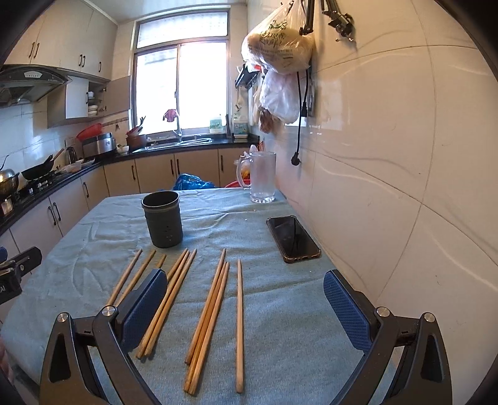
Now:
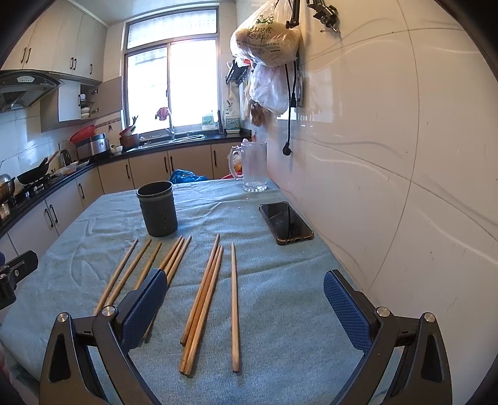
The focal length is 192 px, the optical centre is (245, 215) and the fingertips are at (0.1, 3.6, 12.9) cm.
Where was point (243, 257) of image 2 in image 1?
[249, 275]
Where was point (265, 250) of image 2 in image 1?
[272, 268]
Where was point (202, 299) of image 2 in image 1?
[208, 317]
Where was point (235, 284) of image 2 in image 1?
[240, 302]
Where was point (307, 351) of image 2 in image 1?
[309, 373]
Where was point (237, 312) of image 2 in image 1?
[242, 332]
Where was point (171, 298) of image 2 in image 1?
[176, 316]
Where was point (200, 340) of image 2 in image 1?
[205, 359]
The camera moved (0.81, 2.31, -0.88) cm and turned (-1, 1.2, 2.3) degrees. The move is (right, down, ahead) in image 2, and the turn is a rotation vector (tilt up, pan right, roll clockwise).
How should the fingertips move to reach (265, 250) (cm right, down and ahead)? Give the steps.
Match in image 1: (272, 268)
Lens distortion: too large to triangulate
Estimated depth: about 34.4 cm
Right of the camera: about 3.7 cm
Down from the camera: about 6.4 cm
From the fingertips = (right, down, depth) - fingertips = (3.7, 6.4, 34.4) - (0.1, 3.6, 12.9) = (3.6, 2.8, 21.5) cm
Would the fingertips close on that exact spot? no
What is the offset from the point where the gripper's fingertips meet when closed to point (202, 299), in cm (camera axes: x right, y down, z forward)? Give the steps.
Match in image 1: (208, 317)
Lens distortion: too large to triangulate
Estimated depth: about 24.2 cm
Right of the camera: about -5.9 cm
Down from the camera: about 11.6 cm
From the fingertips = (right, down, depth) - fingertips = (-5.9, 11.6, 24.2) - (0.1, 3.6, 12.9) = (-6.0, 8.0, 11.3) cm
Would the fingertips close on that exact spot? no
